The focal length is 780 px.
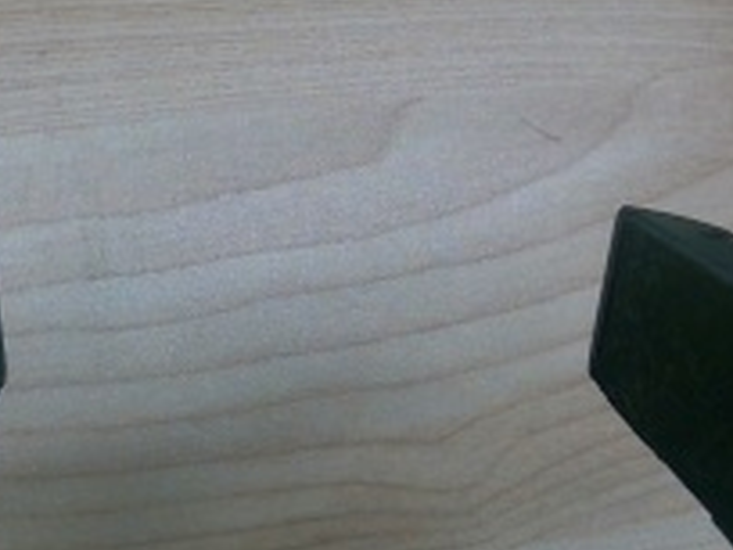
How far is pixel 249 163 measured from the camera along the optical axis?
147mm

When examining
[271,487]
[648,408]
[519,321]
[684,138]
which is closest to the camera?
[648,408]

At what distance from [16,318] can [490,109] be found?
0.101m

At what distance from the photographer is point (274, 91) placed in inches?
6.05

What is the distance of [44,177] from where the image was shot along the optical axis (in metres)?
0.136

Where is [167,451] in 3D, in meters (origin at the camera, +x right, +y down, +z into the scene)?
(-0.033, 0.029, 0.125)

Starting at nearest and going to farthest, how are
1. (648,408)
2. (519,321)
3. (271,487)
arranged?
(648,408), (271,487), (519,321)

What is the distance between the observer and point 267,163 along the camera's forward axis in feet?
0.484

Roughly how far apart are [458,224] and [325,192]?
0.085 feet

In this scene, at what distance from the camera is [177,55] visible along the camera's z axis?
15.1 cm

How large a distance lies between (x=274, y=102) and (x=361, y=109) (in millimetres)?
17

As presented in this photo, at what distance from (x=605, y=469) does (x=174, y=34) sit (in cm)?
11.5

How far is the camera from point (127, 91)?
0.479 ft

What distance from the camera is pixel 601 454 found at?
14.4 cm

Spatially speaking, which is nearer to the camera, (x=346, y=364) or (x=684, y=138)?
(x=346, y=364)

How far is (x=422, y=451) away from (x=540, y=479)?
0.021 meters

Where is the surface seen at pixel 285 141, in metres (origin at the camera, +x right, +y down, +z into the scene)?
(-0.016, -0.026, 0.150)

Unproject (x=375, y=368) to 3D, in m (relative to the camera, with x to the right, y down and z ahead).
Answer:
(0.001, 0.016, 0.139)

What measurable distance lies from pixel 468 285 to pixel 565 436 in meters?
0.031

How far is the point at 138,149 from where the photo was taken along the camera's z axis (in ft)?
0.467

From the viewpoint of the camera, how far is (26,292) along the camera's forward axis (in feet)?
0.421

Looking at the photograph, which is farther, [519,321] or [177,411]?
[519,321]

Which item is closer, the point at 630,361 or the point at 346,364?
the point at 630,361
